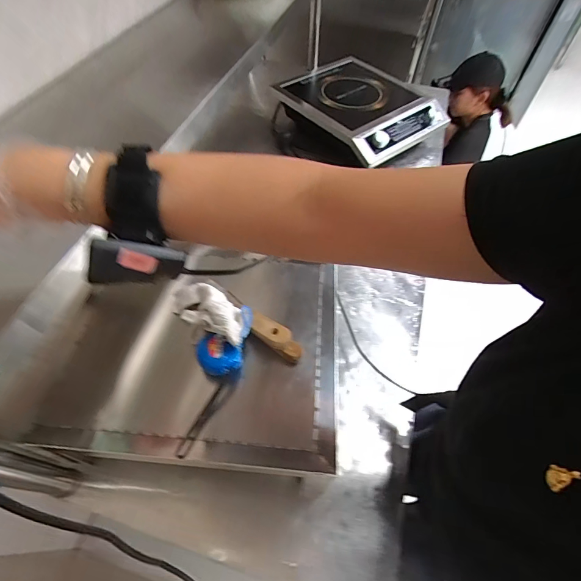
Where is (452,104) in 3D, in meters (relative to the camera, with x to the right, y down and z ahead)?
(0.654, -0.750, 1.402)

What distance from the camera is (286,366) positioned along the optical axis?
0.491m

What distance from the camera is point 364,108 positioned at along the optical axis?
974 millimetres

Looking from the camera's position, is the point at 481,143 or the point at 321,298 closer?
the point at 321,298

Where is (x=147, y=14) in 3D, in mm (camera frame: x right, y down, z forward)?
(-378, -730, 922)

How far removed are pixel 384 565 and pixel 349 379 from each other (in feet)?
0.885

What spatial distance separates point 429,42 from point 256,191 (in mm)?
2390

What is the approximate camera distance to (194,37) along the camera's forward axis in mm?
1047

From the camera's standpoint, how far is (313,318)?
1.781 feet

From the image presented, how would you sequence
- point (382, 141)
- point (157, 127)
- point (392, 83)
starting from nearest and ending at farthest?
point (382, 141) → point (392, 83) → point (157, 127)

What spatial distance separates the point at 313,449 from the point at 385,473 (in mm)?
192

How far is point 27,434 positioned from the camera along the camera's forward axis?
1.395 ft

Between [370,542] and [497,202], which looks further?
[370,542]

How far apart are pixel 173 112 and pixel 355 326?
1154mm

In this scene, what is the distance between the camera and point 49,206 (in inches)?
9.47

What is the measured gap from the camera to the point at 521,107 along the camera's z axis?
1946 millimetres

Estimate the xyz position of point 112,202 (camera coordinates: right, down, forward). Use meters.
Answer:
(-0.124, -0.061, 0.242)

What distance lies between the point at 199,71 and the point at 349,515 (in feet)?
4.345

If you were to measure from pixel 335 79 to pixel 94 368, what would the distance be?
3.436 feet

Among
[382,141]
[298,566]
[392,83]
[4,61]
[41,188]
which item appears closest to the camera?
[41,188]

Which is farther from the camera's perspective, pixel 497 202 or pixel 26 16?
pixel 26 16

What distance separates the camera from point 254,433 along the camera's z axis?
0.445 m

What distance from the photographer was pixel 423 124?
3.188 ft
